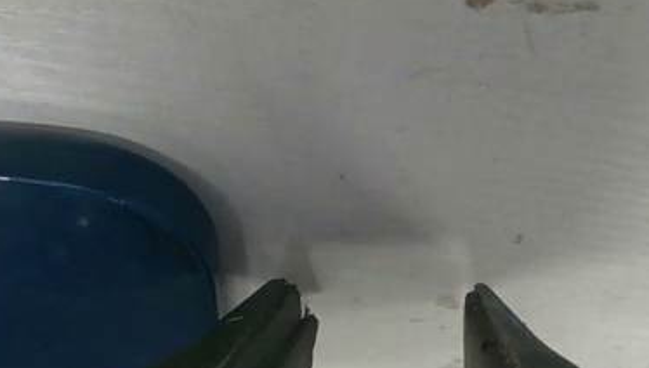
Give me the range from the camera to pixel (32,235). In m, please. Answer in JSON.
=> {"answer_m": 0.128}
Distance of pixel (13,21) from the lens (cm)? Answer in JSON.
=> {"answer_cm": 11.4}
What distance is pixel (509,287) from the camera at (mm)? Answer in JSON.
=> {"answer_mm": 153}
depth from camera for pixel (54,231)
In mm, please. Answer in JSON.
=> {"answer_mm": 128}
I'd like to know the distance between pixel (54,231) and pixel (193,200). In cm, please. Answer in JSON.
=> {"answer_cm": 2.3}
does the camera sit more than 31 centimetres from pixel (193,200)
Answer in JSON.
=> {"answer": false}
